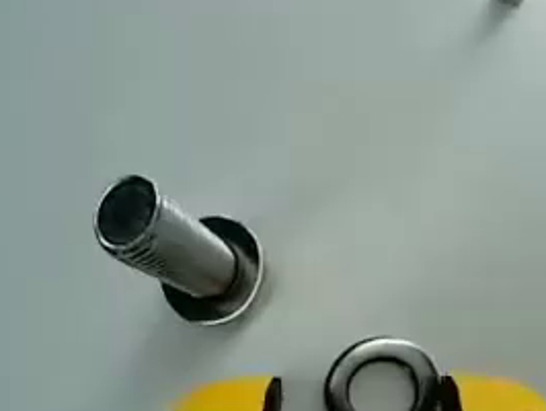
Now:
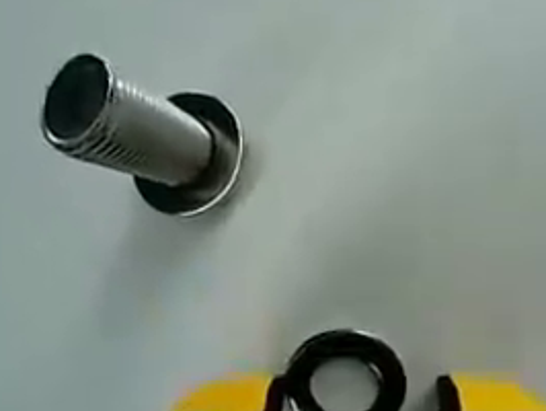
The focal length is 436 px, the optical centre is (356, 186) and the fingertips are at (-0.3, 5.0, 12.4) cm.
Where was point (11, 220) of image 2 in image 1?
[36, 295]
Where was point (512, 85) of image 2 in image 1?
[510, 221]
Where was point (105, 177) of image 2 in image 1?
[137, 276]
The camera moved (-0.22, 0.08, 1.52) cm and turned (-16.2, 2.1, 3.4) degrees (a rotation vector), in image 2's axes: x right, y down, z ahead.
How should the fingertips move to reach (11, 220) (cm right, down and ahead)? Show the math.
In image 1: (36, 295)
Lens distortion: too large to triangulate
Estimated depth: about 13.0 cm
Right of the camera: about -13.5 cm
Down from the camera: about 1.3 cm
From the fingertips = (right, down, depth) - fingertips = (-13.5, 1.3, 13.0) - (-0.3, 5.0, 12.4) = (-13.2, -3.7, 0.6) cm
Between the fingers? no
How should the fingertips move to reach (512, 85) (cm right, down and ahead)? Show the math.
In image 1: (510, 221)
Lens distortion: too large to triangulate
Estimated depth: about 13.3 cm
Right of the camera: about 5.1 cm
Down from the camera: about -3.3 cm
From the fingertips = (right, down, depth) - fingertips = (5.1, -3.3, 13.3) - (-0.3, 5.0, 12.4) = (5.4, -8.3, 0.9) cm
Between the fingers? no
